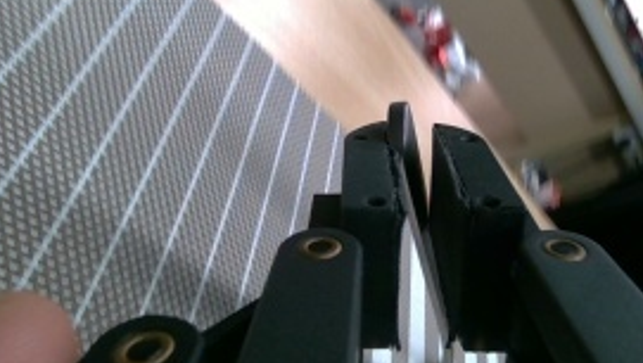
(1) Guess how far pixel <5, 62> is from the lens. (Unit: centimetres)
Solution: 11.8
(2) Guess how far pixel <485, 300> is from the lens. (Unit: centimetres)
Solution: 7.8
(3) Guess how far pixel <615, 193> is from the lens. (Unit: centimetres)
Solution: 140.5
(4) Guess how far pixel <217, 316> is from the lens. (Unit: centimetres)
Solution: 13.8
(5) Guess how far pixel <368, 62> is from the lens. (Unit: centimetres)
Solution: 25.5
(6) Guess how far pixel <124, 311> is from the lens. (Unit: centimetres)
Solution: 12.1
